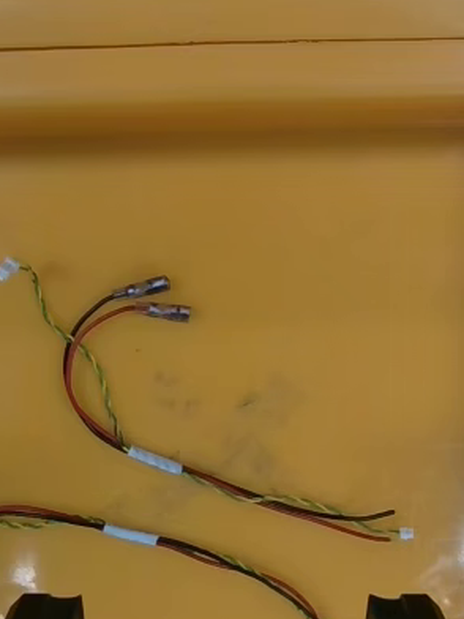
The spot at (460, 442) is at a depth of 10.5 inches.
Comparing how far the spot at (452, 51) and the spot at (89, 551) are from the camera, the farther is the spot at (89, 551).
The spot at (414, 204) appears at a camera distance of 9.6 inches.
